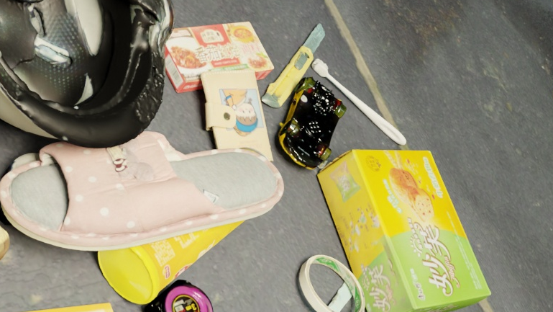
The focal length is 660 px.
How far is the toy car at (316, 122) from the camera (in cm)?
84.6
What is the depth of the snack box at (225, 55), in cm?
82.0
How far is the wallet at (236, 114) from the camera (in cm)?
78.2
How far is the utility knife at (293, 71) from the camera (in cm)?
91.2
